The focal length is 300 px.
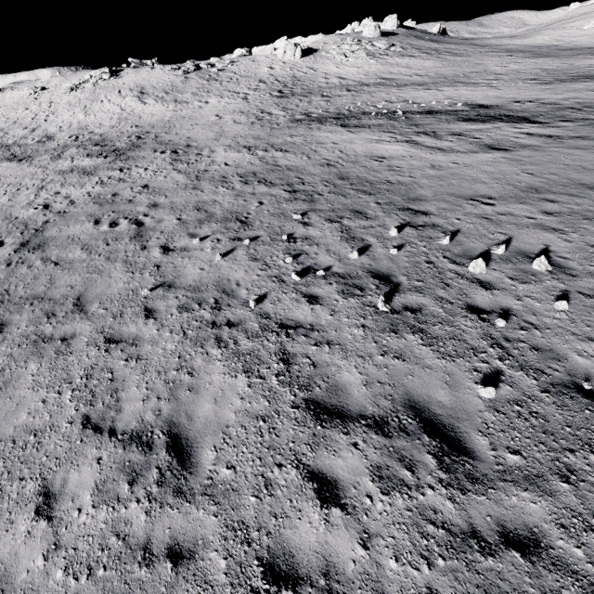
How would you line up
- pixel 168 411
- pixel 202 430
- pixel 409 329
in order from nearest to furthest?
pixel 202 430, pixel 168 411, pixel 409 329

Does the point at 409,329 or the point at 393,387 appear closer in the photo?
the point at 393,387

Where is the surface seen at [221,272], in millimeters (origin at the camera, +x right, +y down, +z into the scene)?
(-2215, -720, 8695)

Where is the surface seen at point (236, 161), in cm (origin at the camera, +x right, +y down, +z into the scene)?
(-361, -807, 1762)

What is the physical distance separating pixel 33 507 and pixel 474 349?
25.1ft

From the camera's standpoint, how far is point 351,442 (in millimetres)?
4578

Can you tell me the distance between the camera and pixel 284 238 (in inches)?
387

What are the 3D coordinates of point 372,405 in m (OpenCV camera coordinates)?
(1.28, 1.83, 5.02)

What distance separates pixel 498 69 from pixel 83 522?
170 ft

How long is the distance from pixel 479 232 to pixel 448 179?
4.61m

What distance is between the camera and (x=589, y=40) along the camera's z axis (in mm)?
53594

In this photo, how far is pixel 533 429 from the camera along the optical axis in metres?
4.44

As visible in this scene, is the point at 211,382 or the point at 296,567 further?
the point at 211,382

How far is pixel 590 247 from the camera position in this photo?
776 centimetres

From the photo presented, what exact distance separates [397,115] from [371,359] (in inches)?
962

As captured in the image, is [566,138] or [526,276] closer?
[526,276]

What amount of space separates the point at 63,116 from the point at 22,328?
41778 mm

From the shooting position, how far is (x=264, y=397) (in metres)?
5.35

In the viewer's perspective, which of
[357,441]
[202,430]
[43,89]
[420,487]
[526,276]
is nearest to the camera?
[420,487]

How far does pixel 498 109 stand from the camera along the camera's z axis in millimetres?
21453

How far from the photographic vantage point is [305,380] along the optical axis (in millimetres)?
5539

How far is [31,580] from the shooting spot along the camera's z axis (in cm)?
371

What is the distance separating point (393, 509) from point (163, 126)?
34.6 m
